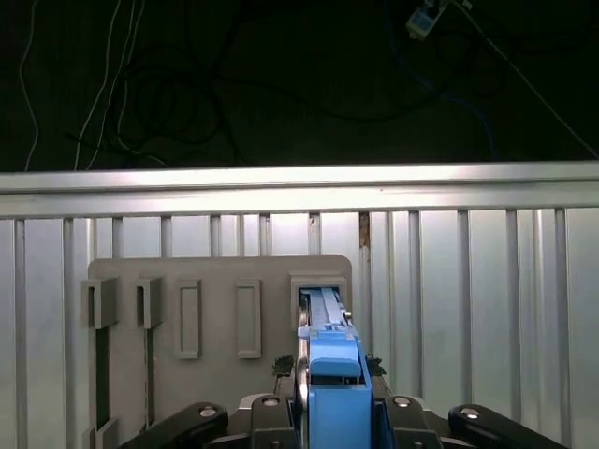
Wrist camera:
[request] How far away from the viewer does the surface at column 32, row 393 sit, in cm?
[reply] Roughly 29.3 centimeters.
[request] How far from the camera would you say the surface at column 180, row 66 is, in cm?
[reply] Roughly 111.6 centimeters.
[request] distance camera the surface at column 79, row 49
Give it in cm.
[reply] Roughly 113.7 centimeters.
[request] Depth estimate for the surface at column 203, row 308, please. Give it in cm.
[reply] Roughly 28.5 centimeters.
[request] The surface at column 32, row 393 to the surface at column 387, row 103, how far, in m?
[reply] Roughly 1.075 meters.
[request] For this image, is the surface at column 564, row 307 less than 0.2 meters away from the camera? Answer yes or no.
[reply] No.
